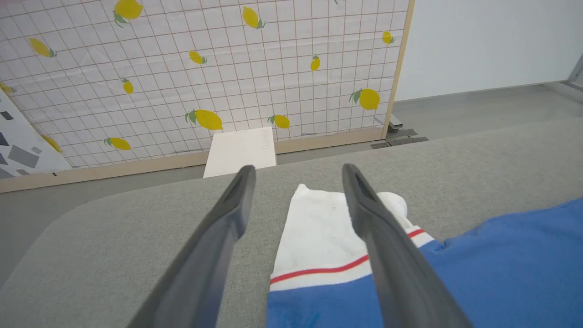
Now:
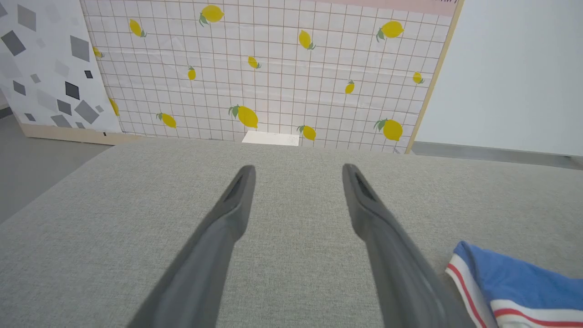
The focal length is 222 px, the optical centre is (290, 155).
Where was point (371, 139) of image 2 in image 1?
[348, 113]
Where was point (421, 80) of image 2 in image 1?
[392, 39]
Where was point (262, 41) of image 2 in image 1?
[199, 30]
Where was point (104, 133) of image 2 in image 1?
[53, 173]
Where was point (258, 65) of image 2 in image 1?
[204, 60]
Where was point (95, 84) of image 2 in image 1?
[19, 124]
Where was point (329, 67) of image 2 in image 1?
[287, 44]
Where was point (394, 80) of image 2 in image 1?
[362, 45]
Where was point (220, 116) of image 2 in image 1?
[177, 126]
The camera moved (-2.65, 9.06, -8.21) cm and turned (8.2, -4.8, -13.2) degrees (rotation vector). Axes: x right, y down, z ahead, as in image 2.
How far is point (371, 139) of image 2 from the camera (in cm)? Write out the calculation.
In image 1: (348, 113)
Lens distortion: small
Without the rotation = (348, 113) rotated by (-8.2, 4.8, 13.2) degrees = (372, 161)
Parallax in y = 161 - 139 = 22 px
Pixels from centre = 161 - 155 = 6 px
Depth = (focal length × move down - pixels from centre × move ahead) / parallax = (222 × 9.06 - 6 × (-8.21)) / 22 = (2011.32 - (-49.26)) / 22 = 2060.58 / 22 = 93.7 cm
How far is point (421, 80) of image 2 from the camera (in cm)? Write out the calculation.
In image 1: (392, 39)
Lens distortion: small
Without the rotation = (392, 39) rotated by (-8.2, 4.8, 13.2) degrees = (429, 100)
Parallax in y = 100 - 80 = 20 px
Pixels from centre = 100 - 155 = -55 px
Depth = (focal length × move down - pixels from centre × move ahead) / parallax = (222 × 9.06 - (-55) × (-8.21)) / 20 = (2011.32 - 451.55) / 20 = 1559.77 / 20 = 78.0 cm
